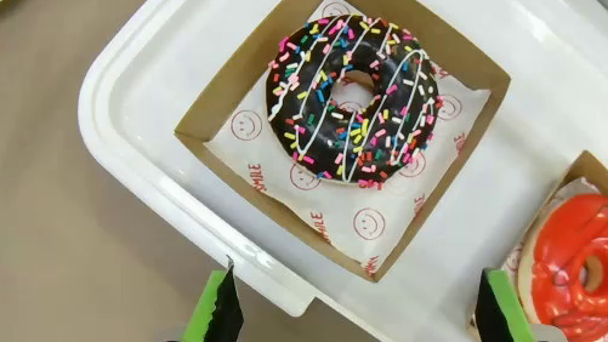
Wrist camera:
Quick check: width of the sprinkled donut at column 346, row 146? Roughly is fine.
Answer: about 9 centimetres
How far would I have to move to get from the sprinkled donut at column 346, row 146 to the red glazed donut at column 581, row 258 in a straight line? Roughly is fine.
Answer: about 15 centimetres
